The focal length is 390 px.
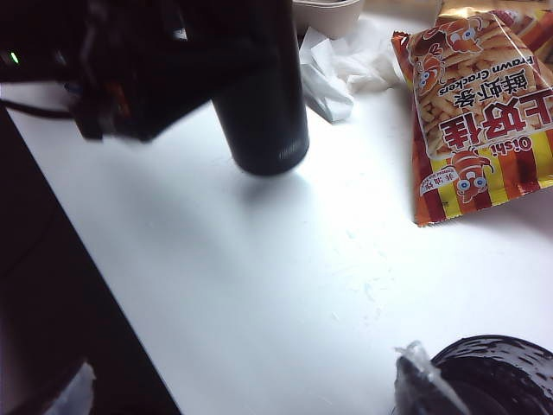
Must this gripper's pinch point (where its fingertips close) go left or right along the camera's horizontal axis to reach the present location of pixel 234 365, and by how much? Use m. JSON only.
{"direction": "left", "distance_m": 0.023}

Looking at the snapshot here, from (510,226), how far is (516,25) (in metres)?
0.16

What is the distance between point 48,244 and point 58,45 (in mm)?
193

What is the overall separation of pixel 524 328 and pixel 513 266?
4.4 centimetres

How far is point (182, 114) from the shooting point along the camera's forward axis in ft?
0.70

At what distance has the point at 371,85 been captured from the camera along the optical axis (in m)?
0.39

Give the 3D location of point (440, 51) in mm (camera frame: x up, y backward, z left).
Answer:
(125, -319, -128)

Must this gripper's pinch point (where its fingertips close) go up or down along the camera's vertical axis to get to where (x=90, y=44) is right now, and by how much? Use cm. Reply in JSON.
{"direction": "up", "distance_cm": 11.5}

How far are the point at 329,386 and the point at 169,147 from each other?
259mm

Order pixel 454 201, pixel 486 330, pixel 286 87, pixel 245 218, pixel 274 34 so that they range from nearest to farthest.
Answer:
pixel 274 34, pixel 286 87, pixel 486 330, pixel 454 201, pixel 245 218

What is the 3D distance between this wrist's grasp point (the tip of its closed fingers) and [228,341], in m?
0.19

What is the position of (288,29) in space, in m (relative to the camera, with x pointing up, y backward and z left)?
(0.095, -0.213, -0.004)

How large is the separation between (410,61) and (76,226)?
326 millimetres

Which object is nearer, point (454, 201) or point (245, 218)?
point (454, 201)

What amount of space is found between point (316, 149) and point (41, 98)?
325 millimetres

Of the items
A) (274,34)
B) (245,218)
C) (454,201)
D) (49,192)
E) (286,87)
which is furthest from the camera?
(49,192)

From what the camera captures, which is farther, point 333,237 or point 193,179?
point 193,179

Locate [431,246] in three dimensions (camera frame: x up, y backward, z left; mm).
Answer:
(-31, -298, -114)

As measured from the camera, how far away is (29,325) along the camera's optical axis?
11.84 inches

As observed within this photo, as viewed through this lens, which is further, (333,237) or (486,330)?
(333,237)

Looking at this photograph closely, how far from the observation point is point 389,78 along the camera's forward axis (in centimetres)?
39.7

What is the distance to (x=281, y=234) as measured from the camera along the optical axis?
31.8 centimetres

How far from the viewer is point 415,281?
0.28 meters

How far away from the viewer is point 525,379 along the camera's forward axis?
0.611 ft

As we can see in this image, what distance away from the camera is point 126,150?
389 mm

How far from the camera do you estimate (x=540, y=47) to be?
0.33m

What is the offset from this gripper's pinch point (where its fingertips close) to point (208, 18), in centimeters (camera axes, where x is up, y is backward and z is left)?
(12.9, -9.7, 2.7)
